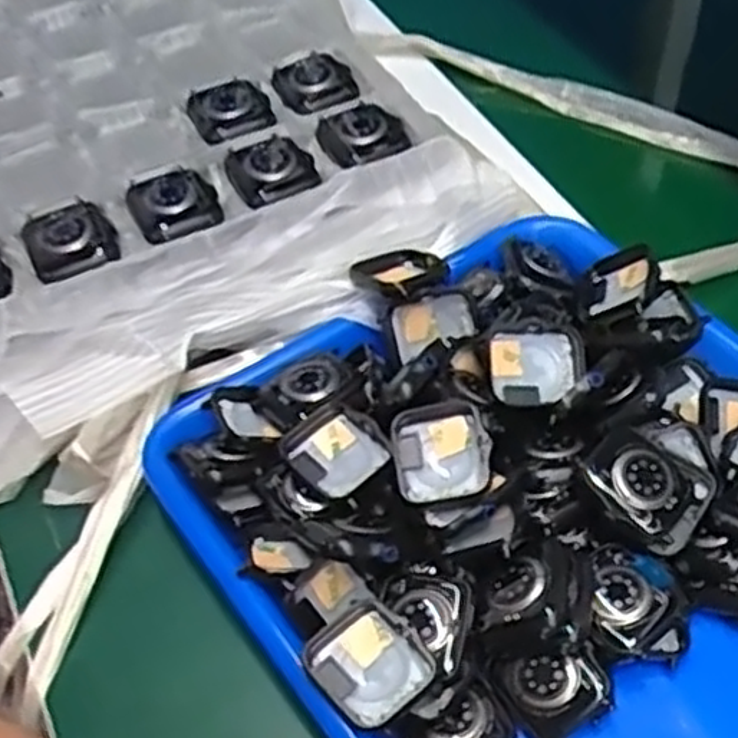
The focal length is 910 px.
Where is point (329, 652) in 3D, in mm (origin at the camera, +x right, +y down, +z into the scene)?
(-14, 104, 323)

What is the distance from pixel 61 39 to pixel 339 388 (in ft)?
0.98

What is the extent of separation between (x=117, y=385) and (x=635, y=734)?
0.883ft

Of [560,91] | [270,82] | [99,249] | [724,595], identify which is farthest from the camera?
[560,91]

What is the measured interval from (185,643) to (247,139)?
250 millimetres

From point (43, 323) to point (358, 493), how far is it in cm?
15.5

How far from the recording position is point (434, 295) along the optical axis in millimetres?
427

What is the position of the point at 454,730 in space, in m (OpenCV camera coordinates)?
(0.031, 0.133, 0.314)

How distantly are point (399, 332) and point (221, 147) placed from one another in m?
0.13

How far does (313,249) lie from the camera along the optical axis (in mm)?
455

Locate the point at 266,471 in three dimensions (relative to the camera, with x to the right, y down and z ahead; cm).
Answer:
(-4.3, 4.6, 39.1)

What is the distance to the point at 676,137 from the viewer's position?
0.56 metres

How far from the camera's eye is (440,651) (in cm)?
31.8

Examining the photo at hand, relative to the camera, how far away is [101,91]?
1.824 ft

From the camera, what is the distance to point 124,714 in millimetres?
363

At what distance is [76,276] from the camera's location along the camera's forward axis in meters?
0.43

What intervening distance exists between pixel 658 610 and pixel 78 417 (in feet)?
0.87

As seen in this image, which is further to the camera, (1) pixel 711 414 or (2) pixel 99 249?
(2) pixel 99 249

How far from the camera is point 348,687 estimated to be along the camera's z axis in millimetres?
314

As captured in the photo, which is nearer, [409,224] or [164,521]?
[164,521]

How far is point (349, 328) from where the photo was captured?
17.47 inches

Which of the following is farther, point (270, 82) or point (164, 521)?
point (270, 82)

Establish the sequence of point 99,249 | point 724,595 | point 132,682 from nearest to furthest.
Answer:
1. point 724,595
2. point 132,682
3. point 99,249
